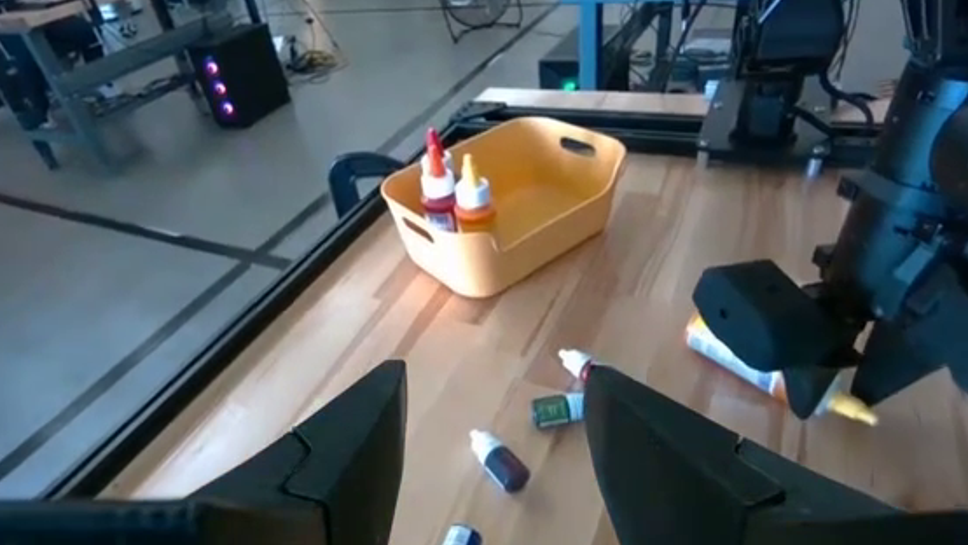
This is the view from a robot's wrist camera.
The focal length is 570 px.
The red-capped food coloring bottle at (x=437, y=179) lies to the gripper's left.
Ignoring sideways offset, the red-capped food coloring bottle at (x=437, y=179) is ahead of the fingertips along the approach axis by 38cm.
